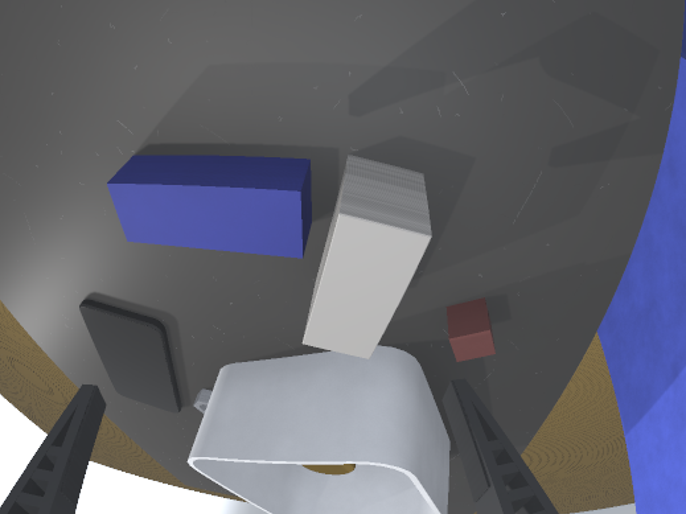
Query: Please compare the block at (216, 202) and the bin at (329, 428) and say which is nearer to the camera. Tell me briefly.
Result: The block, I think.
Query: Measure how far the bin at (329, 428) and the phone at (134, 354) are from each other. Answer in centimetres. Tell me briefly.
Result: Roughly 18 cm in a straight line.
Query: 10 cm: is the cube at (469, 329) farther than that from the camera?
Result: Yes.
